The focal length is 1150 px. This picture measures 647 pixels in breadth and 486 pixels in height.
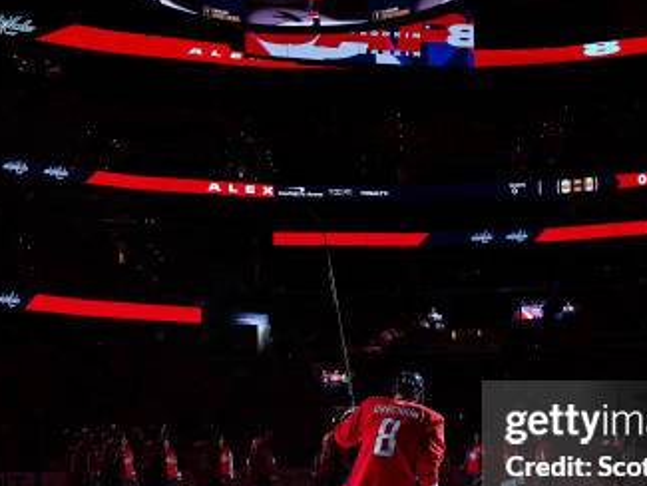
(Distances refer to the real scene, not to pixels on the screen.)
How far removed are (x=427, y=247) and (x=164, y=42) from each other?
42.8 ft

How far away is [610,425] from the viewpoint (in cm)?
2691

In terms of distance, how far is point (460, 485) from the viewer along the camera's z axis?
2916cm

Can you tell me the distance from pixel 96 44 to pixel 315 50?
31.9 ft

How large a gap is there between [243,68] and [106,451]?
27.3m

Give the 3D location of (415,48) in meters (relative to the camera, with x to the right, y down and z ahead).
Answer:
(3.13, -6.60, 39.38)

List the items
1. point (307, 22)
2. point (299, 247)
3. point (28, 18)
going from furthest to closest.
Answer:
1. point (299, 247)
2. point (28, 18)
3. point (307, 22)

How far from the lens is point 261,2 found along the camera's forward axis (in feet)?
70.6

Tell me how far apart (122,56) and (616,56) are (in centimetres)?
1908

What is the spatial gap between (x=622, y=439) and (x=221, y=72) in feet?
85.1

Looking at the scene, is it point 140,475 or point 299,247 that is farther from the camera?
point 299,247

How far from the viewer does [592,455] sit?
25.9 m

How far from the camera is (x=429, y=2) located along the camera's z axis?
63.3 ft

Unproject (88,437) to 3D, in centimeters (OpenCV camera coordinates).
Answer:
(-437, 362, 2140)

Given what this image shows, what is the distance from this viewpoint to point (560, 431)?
2569 cm

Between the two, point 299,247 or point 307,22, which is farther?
point 299,247

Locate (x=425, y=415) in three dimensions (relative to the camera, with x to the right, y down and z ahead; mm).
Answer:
(733, 1242, 8203)

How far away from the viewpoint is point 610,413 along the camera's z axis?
26.3 m

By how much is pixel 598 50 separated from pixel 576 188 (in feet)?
18.8

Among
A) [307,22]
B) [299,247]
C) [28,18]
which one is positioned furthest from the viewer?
[299,247]

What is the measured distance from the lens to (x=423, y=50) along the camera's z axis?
129ft

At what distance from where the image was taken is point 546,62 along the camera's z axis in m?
45.9
